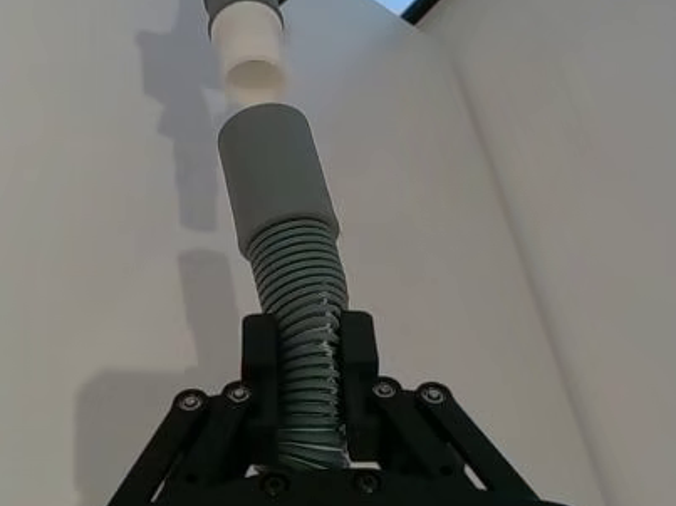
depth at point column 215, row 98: 44.9 centimetres
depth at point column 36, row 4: 40.9 centimetres
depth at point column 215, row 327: 34.4 centimetres
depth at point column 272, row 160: 19.0 centimetres
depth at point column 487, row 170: 72.1 centimetres
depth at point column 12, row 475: 24.1 centimetres
